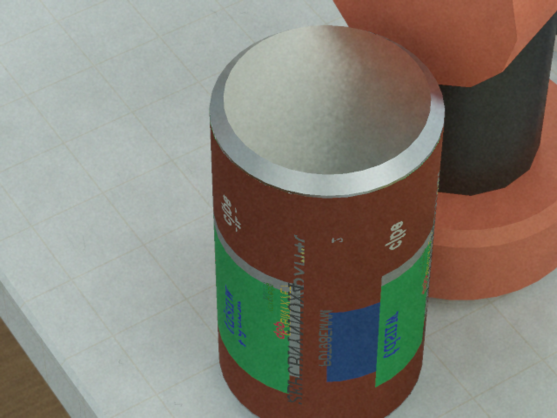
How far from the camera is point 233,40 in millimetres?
750

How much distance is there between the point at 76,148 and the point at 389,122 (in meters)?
0.19

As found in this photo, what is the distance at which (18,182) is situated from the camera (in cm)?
70.3

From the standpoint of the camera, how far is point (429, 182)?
563mm

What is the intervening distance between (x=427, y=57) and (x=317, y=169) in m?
0.07

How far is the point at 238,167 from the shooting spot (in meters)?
0.55

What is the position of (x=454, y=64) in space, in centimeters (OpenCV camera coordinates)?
(5.2, -4.2, 58.9)

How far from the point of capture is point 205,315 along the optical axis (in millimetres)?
665

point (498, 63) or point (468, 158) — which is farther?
point (468, 158)

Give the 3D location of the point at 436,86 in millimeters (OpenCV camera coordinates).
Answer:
(45, -35, 568)

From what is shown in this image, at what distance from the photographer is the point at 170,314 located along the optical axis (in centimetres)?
66.5

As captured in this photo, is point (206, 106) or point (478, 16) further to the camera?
point (206, 106)

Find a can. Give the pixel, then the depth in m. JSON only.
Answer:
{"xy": [324, 221], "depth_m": 0.550}

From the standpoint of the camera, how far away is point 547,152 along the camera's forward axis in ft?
2.18

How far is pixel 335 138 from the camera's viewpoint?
550 millimetres

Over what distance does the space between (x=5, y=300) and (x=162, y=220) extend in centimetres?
6.0

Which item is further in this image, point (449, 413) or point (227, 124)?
point (449, 413)

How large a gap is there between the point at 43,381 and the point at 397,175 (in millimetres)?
1047
